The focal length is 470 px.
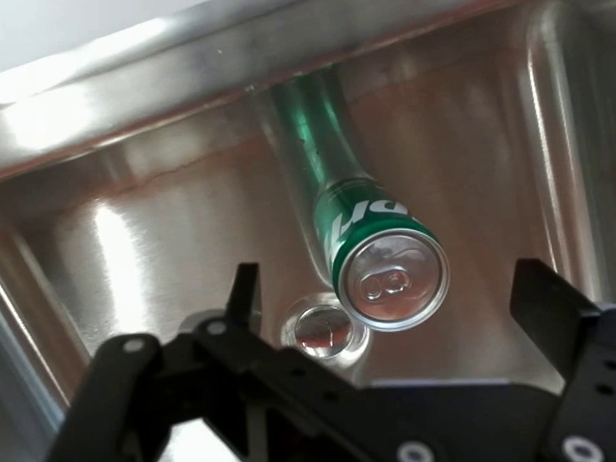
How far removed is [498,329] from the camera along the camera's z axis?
0.343 m

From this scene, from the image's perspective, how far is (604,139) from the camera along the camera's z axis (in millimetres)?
275

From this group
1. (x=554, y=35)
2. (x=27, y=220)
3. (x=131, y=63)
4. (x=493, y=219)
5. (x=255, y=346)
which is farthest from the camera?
(x=493, y=219)

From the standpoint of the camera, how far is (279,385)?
87 millimetres

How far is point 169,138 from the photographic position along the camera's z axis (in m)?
0.282

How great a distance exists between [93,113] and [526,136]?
249 mm

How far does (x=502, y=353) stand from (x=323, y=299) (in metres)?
0.141

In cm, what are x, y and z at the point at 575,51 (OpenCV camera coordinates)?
(14.9, -10.0, 26.3)

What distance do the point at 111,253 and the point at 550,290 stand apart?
258 mm

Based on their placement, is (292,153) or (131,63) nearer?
(131,63)

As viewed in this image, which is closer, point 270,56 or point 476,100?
point 270,56

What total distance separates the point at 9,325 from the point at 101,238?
0.077 meters

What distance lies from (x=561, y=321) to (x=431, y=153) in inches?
7.28

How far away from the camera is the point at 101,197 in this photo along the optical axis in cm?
29.1

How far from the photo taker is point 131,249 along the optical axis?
30.3 cm

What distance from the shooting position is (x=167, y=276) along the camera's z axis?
311 mm

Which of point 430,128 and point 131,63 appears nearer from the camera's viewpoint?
point 131,63

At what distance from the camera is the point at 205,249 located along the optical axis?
0.309 m

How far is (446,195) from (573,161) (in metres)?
0.077

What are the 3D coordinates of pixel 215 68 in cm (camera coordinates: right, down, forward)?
(-3.6, -6.3, 18.0)

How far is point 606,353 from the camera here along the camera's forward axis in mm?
95

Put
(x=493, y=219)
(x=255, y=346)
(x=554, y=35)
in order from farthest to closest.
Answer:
(x=493, y=219) > (x=554, y=35) > (x=255, y=346)

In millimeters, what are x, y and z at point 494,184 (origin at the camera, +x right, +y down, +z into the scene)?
(121, -30, 307)
